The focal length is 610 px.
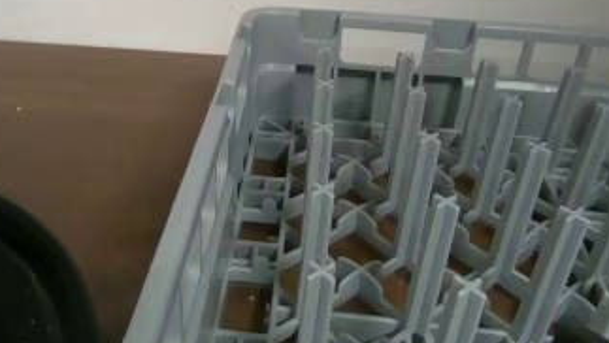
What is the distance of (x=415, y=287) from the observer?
299mm

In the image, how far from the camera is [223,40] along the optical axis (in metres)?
0.615

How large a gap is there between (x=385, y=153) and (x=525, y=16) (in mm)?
256

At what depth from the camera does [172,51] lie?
62.2 centimetres

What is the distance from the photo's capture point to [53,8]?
598 mm

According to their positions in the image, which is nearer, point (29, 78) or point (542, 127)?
point (542, 127)

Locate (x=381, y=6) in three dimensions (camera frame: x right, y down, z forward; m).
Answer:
(0.074, -0.161, 0.595)

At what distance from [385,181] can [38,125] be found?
0.280 metres

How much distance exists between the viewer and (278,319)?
310mm

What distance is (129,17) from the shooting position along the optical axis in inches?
23.75

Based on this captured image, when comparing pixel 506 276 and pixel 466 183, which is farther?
pixel 466 183

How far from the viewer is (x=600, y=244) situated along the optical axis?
0.352 meters

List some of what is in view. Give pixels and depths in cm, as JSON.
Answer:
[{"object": "rack", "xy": [432, 225], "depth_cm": 27.5}]

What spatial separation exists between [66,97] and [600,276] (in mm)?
425

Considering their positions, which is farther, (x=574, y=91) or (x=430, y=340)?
(x=574, y=91)

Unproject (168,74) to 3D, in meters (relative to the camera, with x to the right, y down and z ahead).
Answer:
(-0.131, -0.094, 0.576)

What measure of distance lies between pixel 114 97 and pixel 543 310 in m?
0.385

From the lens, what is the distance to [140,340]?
0.602ft
